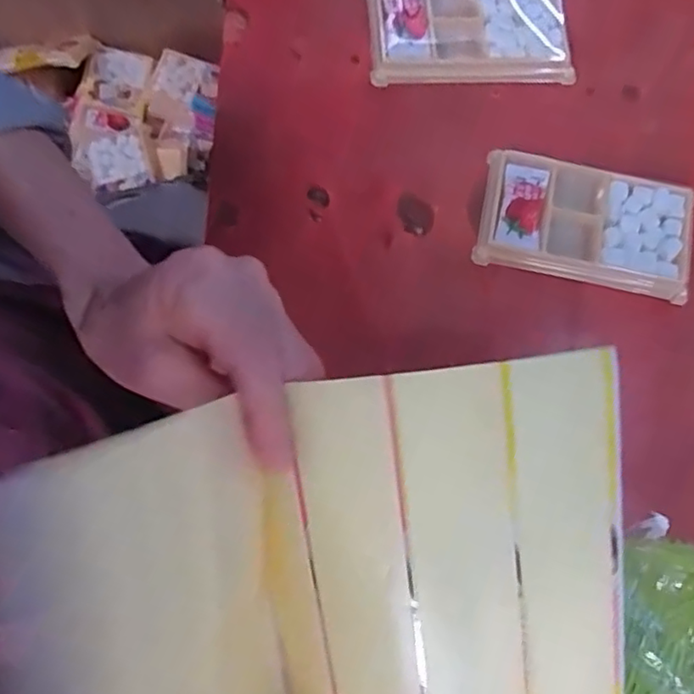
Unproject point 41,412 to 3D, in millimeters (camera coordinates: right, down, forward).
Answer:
(-174, 41, 361)

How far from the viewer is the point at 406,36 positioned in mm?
429

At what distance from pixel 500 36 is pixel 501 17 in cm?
1.8

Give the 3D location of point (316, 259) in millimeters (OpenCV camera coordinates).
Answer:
(-17, -52, 389)

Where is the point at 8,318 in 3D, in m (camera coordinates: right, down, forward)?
(-0.208, -0.013, 0.401)

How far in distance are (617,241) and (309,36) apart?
9.64 inches

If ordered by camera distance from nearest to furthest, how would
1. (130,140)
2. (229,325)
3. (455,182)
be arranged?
1. (229,325)
2. (455,182)
3. (130,140)

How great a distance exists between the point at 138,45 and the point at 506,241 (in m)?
0.661

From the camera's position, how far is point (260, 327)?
0.706 feet

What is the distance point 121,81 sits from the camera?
81.5 cm

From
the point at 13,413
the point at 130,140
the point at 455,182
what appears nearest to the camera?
the point at 13,413

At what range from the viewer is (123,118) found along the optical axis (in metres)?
0.799

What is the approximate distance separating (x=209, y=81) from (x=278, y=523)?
0.715 m

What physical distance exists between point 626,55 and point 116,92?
617 millimetres

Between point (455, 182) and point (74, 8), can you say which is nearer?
point (455, 182)

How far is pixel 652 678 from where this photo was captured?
0.247 m

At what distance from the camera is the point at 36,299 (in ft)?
1.415

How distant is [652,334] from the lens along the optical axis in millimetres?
362

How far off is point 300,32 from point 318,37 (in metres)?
0.012

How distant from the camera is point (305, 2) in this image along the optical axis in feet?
1.453

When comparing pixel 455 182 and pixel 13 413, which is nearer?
pixel 13 413

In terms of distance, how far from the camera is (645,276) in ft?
1.200

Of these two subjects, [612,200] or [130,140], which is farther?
[130,140]
